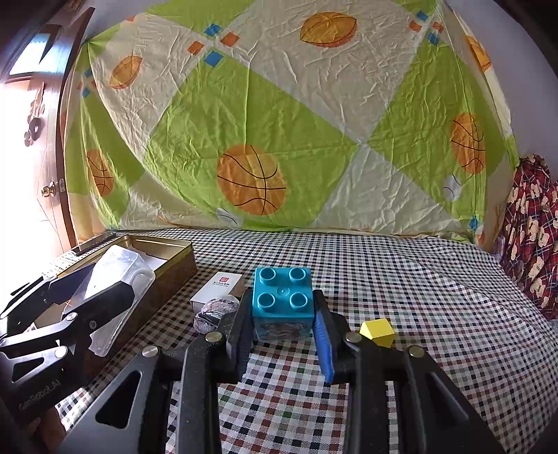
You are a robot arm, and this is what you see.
Question: Find which of the spot at 265,105 and the spot at 161,159 lies farther from the camera.
Answer: spot at 161,159

Question: Say how far the spot at 161,159 is from the spot at 303,130. (in mm)
Answer: 347

Question: what is distance of the spot at 226,119 to the camera
(in mm)
Answer: 397

Question: Has the spot at 244,170 got more than 1000 mm of space between it and the camera? True or false?
Answer: False.

Question: What depth does the camera see the spot at 409,403 at, in mm?
Answer: 46

Question: How far away from the viewer does the spot at 424,193 sit, in mm?
Answer: 404

Question: What's the camera's distance to the spot at 303,130, in mm?
Answer: 395

